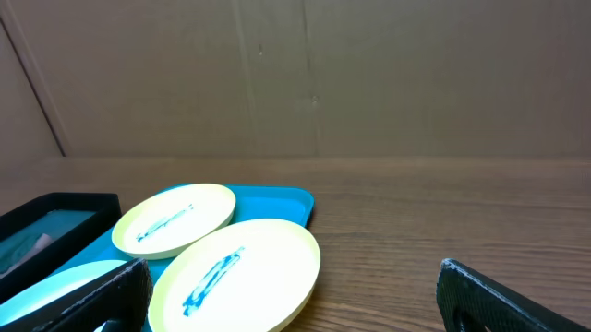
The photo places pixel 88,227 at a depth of 0.45 m.
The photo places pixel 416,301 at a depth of 0.29 m.
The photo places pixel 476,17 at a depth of 0.47 m.
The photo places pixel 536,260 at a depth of 0.32 m.
